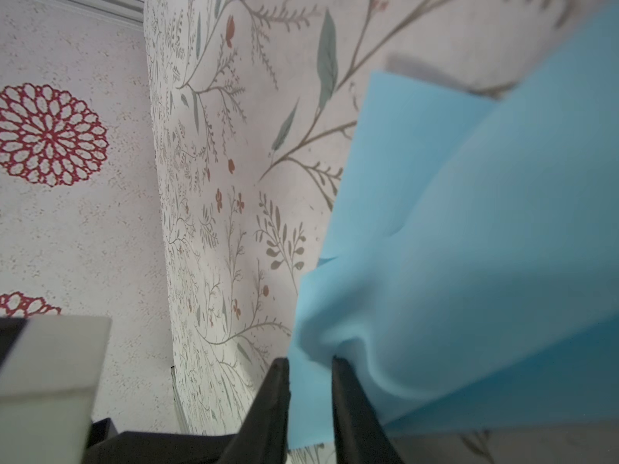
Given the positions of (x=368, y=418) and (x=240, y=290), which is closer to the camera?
(x=368, y=418)

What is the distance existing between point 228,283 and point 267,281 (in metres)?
0.07

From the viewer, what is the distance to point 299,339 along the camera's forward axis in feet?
0.36

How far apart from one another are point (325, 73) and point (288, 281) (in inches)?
3.34

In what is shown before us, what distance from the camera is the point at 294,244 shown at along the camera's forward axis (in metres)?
0.12

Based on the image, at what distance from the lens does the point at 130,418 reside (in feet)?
1.97

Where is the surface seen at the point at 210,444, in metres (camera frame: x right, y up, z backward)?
(-0.047, -0.095, -0.127)

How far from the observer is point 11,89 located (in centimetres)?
44.5

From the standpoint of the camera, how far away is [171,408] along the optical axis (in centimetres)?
64.7

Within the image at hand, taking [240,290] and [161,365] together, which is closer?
[240,290]

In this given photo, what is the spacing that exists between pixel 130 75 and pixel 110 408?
0.67m

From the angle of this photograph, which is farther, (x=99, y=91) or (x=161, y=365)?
(x=161, y=365)

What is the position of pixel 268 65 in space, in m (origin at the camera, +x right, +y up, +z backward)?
(-0.020, 0.074, -0.122)

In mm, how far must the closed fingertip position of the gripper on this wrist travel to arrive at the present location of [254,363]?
93

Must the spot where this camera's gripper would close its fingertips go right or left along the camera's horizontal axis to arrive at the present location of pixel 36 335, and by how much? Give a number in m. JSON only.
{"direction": "left", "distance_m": 0.077}

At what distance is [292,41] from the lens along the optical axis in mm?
104

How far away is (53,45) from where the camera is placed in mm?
468

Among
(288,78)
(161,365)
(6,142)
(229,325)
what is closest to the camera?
(288,78)

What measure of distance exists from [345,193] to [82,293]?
65.8cm

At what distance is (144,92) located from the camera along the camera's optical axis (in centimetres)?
55.4

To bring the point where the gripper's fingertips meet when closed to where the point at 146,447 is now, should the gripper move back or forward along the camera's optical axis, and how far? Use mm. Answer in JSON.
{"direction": "forward", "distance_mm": 23}

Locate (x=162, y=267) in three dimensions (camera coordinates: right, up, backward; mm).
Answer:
(-340, -77, -605)

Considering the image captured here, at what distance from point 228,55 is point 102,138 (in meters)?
0.52

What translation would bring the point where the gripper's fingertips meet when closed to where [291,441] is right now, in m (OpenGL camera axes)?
(-0.010, -0.052, -0.039)

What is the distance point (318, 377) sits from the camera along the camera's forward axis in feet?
0.34

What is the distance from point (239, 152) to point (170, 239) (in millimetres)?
346

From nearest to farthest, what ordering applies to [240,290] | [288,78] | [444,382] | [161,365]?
[444,382], [288,78], [240,290], [161,365]
